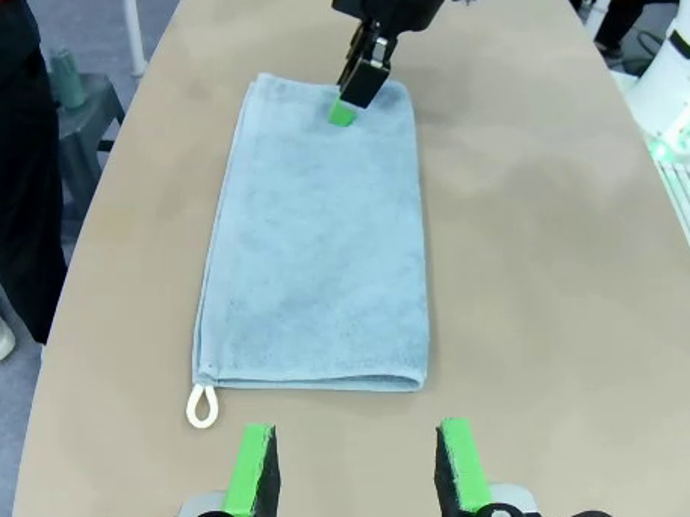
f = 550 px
Query: Please tell me the depth of the towel located at (321, 236) as seen from the camera. Measure in centimetres. Number only.
Result: 46.1
Query: how far is it the towel located at (321, 236) to the spot at pixel (23, 431)
Measure in centimetres. Number only.
Result: 113.5
Query: Checking: how far is the spot at pixel (23, 431) from my camera right now? Measure in centimetres. Number only.
Result: 115.6
Query: Please tell me the depth of the spot at pixel (371, 6) as seen from the camera. Measure in centimetres. Number only.
Result: 43.7
Query: Next, the distance between the spot at pixel (371, 6) and the spot at pixel (111, 333). Measure in centimetres. Number only.
Result: 34.1
Query: For this image, determine the depth of the spot at pixel (171, 183). Measure in centimetres. Number only.
Result: 48.6
Query: Depth of the spot at pixel (589, 387) from the viewer? Measure in centimetres. Number only.
Result: 40.4
